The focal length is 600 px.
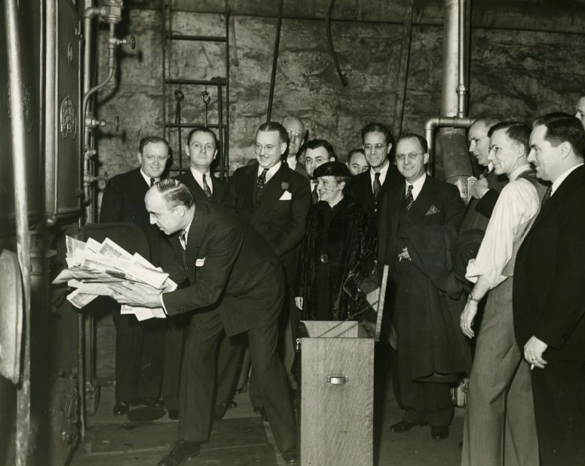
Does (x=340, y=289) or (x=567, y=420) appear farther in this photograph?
(x=340, y=289)

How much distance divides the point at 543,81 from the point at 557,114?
3.75 m

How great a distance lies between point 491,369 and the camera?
2.86m

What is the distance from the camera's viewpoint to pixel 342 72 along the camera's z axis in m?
5.79

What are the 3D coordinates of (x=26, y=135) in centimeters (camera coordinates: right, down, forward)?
(-125, -46, 281)

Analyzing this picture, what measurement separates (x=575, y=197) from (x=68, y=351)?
3.18m

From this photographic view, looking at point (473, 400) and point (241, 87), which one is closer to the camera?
point (473, 400)

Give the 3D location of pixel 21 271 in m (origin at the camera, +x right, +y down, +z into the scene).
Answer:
(-0.85, 0.12, 1.89)

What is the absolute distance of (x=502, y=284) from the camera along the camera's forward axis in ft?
9.56

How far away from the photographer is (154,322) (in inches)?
181

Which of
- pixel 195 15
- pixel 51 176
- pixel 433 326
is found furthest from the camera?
pixel 195 15

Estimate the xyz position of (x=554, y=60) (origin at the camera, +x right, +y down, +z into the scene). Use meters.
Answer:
(2.64, -1.74, 6.06)

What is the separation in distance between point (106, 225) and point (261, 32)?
2.60m

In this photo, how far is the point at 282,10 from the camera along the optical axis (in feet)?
18.3

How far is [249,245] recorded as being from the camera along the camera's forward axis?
11.6ft

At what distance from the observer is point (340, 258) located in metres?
4.10

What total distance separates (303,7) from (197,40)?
1.04 m

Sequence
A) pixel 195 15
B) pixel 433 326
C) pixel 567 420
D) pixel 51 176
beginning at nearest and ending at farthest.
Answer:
pixel 567 420 → pixel 51 176 → pixel 433 326 → pixel 195 15

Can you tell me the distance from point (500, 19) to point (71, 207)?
14.7 ft

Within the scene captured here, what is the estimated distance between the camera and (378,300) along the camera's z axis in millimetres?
3116

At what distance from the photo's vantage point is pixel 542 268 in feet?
8.66

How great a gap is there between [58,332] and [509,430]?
2751mm

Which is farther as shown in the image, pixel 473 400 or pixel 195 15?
pixel 195 15
